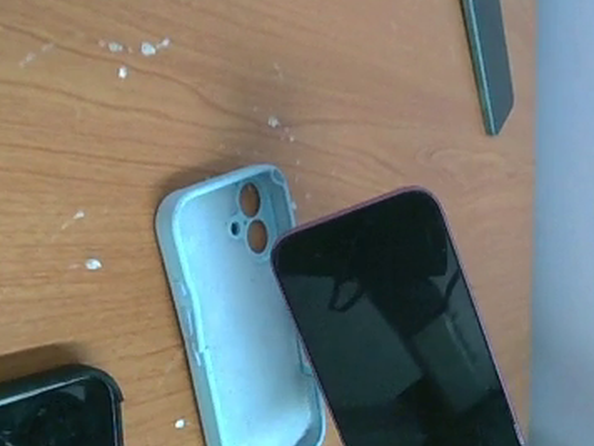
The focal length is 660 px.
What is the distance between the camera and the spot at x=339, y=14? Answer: Approx. 14.7 inches.
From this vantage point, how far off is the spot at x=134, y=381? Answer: Approx. 9.8 inches.
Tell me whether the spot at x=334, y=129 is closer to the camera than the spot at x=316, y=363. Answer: No.
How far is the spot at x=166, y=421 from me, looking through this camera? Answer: Approx. 10.3 inches.
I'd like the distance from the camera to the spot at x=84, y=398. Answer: Approx. 8.5 inches.
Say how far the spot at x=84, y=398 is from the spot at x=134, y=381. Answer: Approx. 1.3 inches.
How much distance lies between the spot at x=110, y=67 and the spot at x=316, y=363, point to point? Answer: Approx. 5.3 inches.
